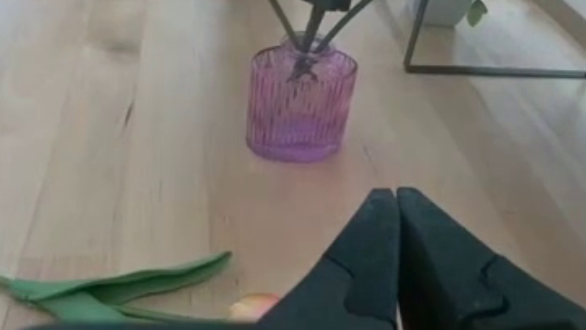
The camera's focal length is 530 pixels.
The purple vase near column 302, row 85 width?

I'd say 6.2 cm.

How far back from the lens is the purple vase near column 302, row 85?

Looks like 31.8 cm.

